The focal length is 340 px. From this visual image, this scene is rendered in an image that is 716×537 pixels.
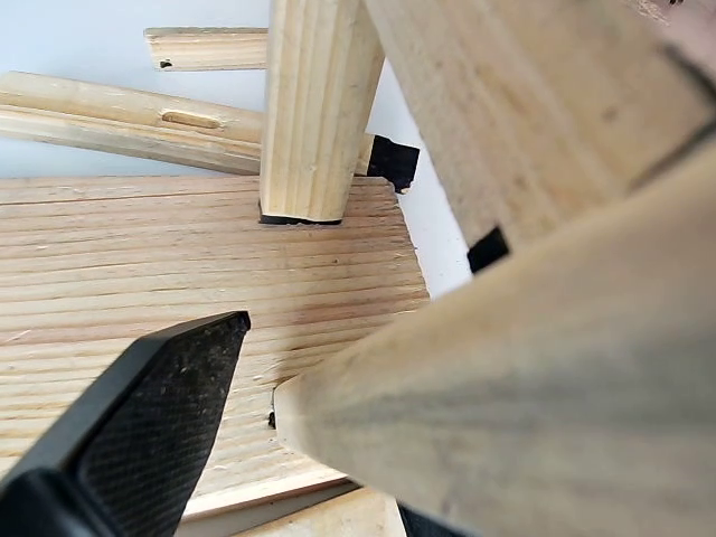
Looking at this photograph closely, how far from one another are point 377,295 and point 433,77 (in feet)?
0.28

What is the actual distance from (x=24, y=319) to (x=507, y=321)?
0.501 ft

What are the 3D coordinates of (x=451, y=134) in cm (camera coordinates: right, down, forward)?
(1.5, -2.7, 6.0)

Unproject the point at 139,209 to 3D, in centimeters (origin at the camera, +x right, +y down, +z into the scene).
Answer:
(-9.4, -3.3, 13.9)

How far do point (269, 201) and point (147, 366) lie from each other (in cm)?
9.2

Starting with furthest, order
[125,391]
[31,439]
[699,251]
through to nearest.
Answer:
[31,439]
[125,391]
[699,251]

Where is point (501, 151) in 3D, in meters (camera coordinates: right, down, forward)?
(0.020, -0.021, 0.051)

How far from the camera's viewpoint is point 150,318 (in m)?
0.12

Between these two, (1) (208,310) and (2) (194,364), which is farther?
(1) (208,310)

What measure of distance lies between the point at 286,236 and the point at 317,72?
0.203ft

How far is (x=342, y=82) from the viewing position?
0.11 meters

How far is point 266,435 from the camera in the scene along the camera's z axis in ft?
0.35

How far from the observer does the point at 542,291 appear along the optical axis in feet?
0.14

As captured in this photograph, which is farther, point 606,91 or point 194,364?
point 194,364

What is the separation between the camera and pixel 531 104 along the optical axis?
0.05m

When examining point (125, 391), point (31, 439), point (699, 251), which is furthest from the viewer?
point (31, 439)

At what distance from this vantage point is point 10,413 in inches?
4.01

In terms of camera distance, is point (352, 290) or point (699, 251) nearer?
point (699, 251)

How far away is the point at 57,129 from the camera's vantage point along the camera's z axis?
0.542ft

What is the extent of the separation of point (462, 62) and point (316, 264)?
9.5 centimetres

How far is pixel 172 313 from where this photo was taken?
0.400 feet

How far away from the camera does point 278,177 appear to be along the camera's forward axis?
0.13 metres

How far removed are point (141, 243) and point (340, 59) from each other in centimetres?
10.0
